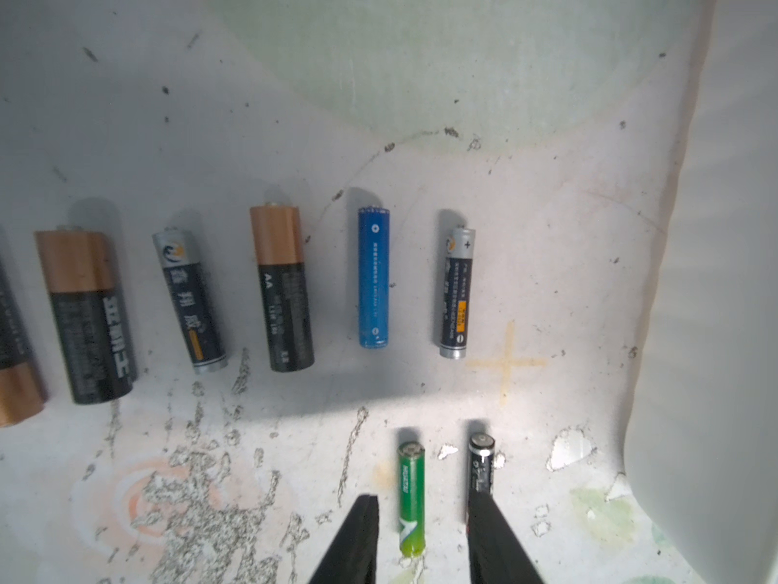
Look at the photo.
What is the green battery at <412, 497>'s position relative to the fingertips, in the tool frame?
left 0.5 centimetres / down 3.0 centimetres / forward 1.8 centimetres

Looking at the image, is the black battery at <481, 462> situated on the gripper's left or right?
right

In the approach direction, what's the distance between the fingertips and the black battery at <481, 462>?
2.4 centimetres

